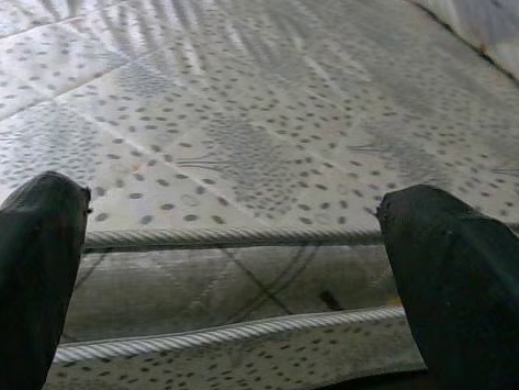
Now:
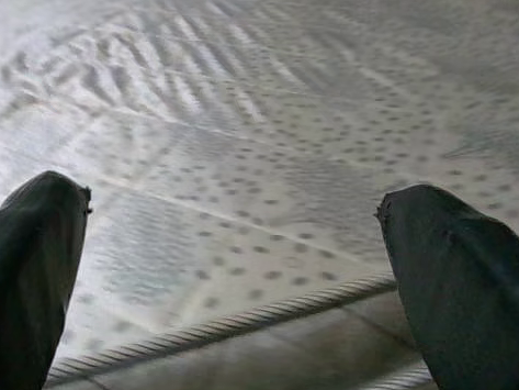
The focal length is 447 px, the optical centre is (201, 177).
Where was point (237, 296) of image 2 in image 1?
[127, 216]
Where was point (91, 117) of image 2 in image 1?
[31, 23]
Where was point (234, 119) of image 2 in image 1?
[174, 65]
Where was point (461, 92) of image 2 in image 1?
[383, 101]
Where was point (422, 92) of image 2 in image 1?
[351, 92]
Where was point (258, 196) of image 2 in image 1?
[175, 137]
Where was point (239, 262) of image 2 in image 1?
[139, 188]
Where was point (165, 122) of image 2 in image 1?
[105, 49]
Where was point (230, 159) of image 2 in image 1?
[159, 99]
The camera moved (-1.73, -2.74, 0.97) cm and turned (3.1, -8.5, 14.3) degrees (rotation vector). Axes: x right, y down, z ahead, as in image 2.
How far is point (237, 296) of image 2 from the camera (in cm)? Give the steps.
Same point in image 1: (127, 216)
Lens distortion: small
Without the rotation = (127, 216) rotated by (-3.1, 8.5, -14.3) degrees = (208, 249)
Disparity in y = 249 − 296 = -47 px
Pixels from centre = 249 − 177 = 72 px
Depth = (focal length × move down − pixels from centre × move ahead) ÷ disparity = (447 × (-2.74) − 72 × 0.97) ÷ (-47) = (-1224.78 − 69.84) ÷ (-47) = -1294.62 ÷ (-47) = 27.5 cm
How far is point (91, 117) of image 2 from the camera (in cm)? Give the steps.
Same point in image 1: (31, 23)
Lens distortion: small
Without the rotation = (31, 23) rotated by (-3.1, 8.5, -14.3) degrees = (77, 92)
Disparity in y = 92 − 117 = -25 px
Pixels from centre = 92 − 177 = -85 px
Depth = (focal length × move down − pixels from centre × move ahead) ÷ disparity = (447 × (-2.74) − (-85) × 0.97) ÷ (-25) = (-1224.78 − (-82.45)) ÷ (-25) = -1142.33 ÷ (-25) = 45.7 cm
